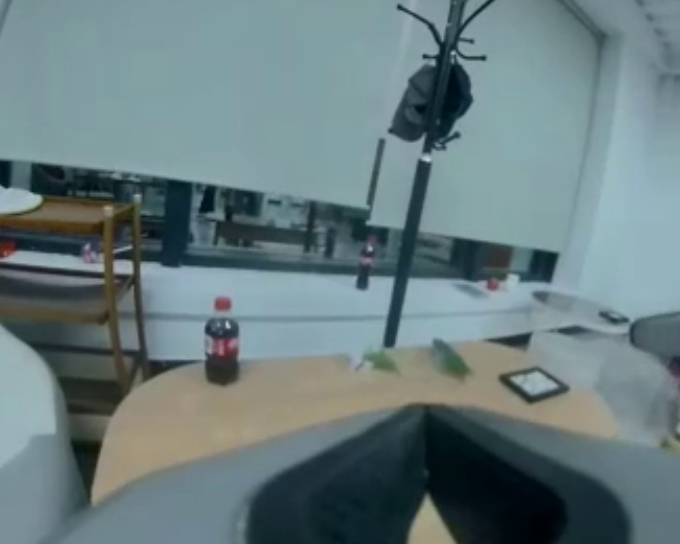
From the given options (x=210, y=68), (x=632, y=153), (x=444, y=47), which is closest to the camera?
(x=444, y=47)

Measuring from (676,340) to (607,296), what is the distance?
2997 mm

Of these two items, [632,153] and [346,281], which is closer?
[346,281]

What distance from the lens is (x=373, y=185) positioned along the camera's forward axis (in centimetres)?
142.6

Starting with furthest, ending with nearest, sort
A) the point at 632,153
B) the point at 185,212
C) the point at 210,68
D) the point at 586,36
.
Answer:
the point at 632,153 > the point at 586,36 > the point at 185,212 > the point at 210,68

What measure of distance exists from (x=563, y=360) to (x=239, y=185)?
179.1 cm

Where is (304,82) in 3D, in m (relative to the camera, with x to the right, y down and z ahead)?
(-0.174, -0.769, 1.184)

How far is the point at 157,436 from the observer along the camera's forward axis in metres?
0.428

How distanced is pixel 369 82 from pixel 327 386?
4.085 feet

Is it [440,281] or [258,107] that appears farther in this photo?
[440,281]

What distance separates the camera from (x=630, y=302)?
2.179 meters

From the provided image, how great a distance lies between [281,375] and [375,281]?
3.390 feet

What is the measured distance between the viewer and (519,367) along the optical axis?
744 mm

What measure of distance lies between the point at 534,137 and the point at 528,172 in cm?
24.2

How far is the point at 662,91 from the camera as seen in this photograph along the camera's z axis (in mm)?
1696

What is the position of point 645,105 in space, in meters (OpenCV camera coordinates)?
(2.574, -1.436, 1.676)

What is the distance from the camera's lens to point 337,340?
4.575 ft

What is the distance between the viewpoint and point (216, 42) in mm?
1035

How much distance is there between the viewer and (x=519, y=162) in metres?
1.663

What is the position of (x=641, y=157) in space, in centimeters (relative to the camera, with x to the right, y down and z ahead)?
(258.9, -97.9, 184.3)

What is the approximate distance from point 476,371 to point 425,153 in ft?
2.189

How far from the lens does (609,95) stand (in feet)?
5.240

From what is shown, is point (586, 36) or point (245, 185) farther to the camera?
point (586, 36)
